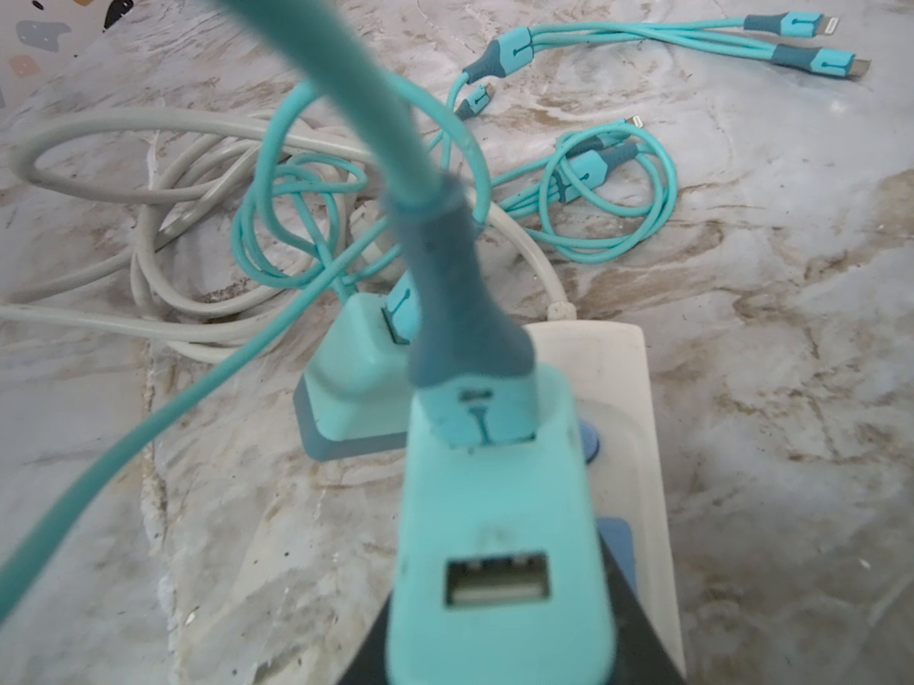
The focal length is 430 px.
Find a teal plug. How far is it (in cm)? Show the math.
Location: (498, 551)
Edges: (400, 524), (596, 524)
Size in the image = 596 - 400 = 196 px
Real size ≈ 2.4 cm
Distance from the camera = focal length · real size / size in the image = 430 · 2.4 / 196 = 5.3 cm
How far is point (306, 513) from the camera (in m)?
0.149
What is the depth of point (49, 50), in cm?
40.1
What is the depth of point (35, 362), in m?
0.209
